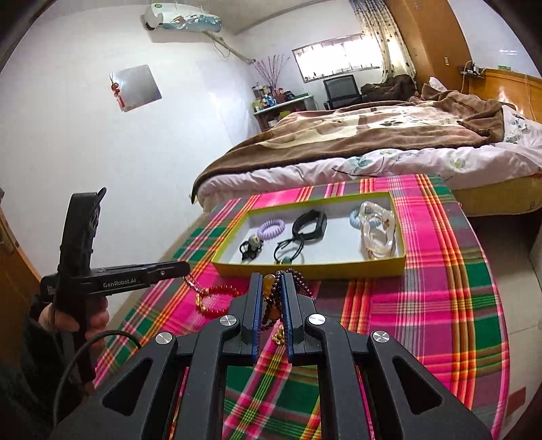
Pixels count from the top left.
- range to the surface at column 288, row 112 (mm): 2415
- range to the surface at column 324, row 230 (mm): 330
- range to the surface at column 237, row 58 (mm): 2186
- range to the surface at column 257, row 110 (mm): 2486
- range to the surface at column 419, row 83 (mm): 1506
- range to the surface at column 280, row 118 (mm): 2458
